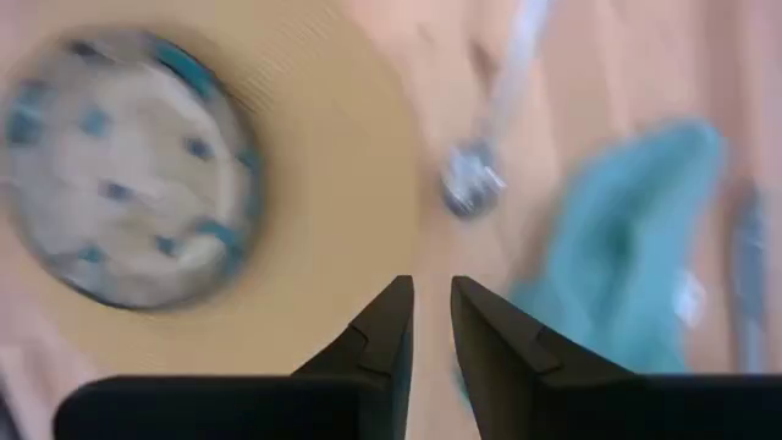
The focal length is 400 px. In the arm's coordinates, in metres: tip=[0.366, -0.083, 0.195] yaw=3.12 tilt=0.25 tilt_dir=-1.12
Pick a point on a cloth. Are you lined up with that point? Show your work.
Cloth: at (601, 292)
Where the gripper would land: (436, 210)
Error right in the picture ≈ 0.115 m
Error up in the picture ≈ -0.053 m
Picture right, in the arm's axes = (cos(yaw), sin(yaw)) = (cos(3.12), sin(3.12)) = (-1.000, 0.022)
Picture up, in the arm's axes = (-sin(yaw), cos(yaw)) = (-0.022, -1.000)
Move = error right × picture right + error up × picture up = 0.115 × (-1.000, 0.022) + (-0.053) × (-0.022, -1.000) = (-0.114, 0.056) m
New position = tip + move = (0.366, -0.083) + (-0.114, 0.056) = (0.252, -0.027) m
Distance to move = √((-0.114)² + 0.056²) = 0.127 m
Lined up (within 0.02 m)? 0.127 ≥ 0.02, so no
